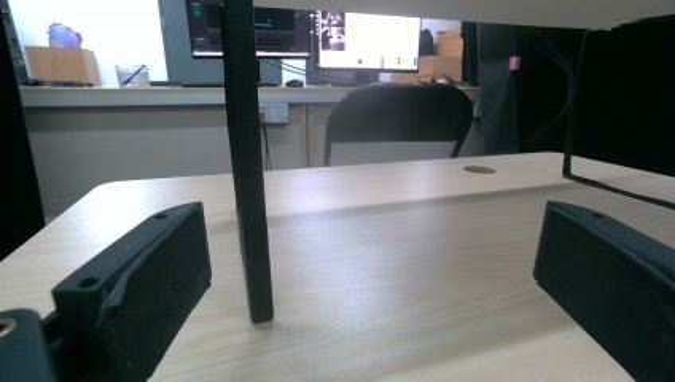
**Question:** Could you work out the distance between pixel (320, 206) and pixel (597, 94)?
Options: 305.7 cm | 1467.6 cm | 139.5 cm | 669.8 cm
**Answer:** 139.5 cm

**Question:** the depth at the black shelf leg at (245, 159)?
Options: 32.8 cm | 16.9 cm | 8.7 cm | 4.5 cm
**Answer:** 16.9 cm

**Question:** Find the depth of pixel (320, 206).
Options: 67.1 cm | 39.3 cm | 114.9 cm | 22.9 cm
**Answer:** 39.3 cm

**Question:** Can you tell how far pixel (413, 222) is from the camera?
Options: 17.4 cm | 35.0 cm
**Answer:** 35.0 cm

